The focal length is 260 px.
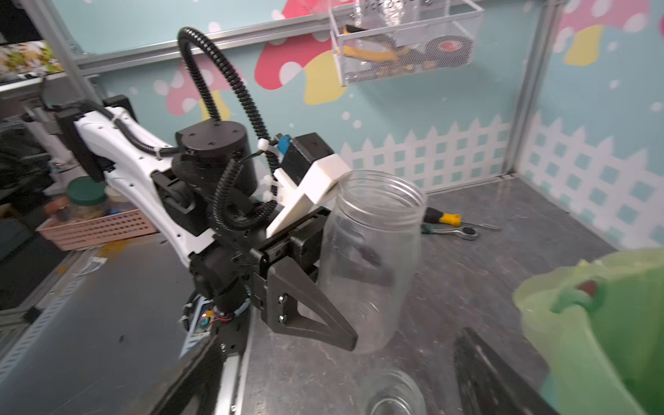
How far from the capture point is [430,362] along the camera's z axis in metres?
0.394

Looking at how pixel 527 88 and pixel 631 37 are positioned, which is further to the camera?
pixel 527 88

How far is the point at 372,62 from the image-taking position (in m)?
0.476

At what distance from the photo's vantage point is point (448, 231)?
590mm

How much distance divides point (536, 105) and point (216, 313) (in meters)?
0.886

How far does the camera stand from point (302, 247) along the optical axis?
0.725 ft

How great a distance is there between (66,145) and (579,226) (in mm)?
940

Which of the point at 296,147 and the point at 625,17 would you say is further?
the point at 625,17

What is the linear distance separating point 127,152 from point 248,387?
1.211 ft

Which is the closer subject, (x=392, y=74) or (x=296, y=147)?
(x=296, y=147)

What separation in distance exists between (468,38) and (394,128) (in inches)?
10.24

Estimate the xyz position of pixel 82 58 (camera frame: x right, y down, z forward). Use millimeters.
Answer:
(-504, -280, 522)

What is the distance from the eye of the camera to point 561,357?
0.180m

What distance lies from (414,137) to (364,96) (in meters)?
0.182

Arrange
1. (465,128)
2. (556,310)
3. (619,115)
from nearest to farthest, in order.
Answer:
(556,310) → (619,115) → (465,128)

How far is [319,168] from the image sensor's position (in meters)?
0.185

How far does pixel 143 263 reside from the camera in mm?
664

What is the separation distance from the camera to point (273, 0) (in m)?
0.523

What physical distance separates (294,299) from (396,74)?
44.5 centimetres

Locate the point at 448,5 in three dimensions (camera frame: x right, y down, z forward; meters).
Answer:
(0.236, -0.382, 0.530)

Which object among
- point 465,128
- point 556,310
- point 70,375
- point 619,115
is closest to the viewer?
point 556,310

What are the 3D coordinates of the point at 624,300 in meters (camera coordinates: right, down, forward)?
(0.196, 0.058, 0.174)

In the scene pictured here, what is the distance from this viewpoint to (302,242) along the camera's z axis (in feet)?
0.730
